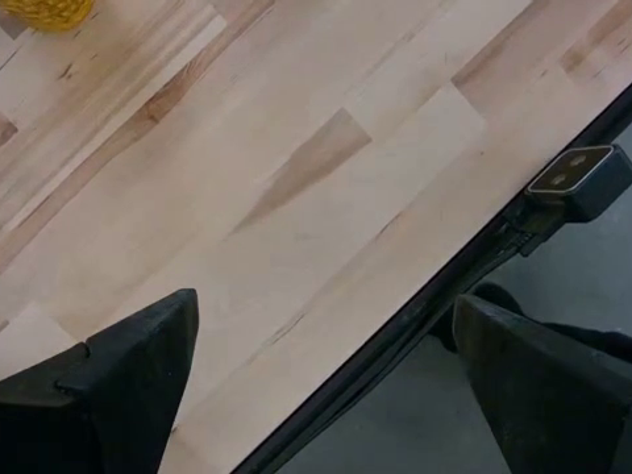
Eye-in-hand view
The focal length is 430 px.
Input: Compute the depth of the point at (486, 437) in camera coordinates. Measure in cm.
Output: 124.0 cm
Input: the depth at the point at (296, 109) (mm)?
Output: 297 mm
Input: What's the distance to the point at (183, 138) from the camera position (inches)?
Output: 11.4 in
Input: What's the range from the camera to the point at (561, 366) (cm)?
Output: 7.4 cm
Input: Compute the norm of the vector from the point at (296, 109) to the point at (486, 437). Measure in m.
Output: 1.259 m
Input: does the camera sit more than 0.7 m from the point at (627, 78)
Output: no
